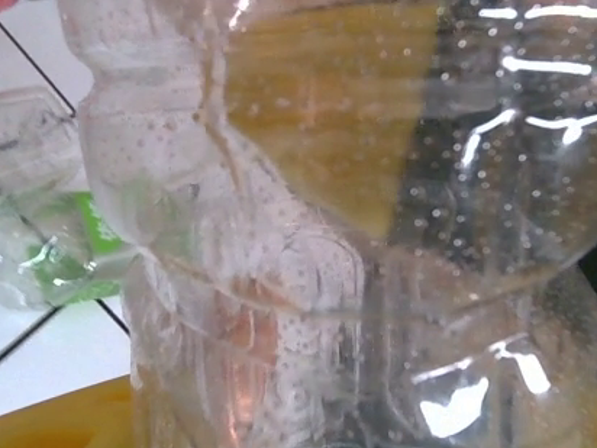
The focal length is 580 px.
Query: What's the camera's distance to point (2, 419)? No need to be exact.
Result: about 8 cm
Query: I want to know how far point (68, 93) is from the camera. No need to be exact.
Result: about 44 cm
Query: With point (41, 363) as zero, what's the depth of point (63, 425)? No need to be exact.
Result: about -25 cm
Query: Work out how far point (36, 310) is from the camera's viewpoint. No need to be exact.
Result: about 34 cm
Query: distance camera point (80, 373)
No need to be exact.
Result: about 34 cm
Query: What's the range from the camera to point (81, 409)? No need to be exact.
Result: about 8 cm
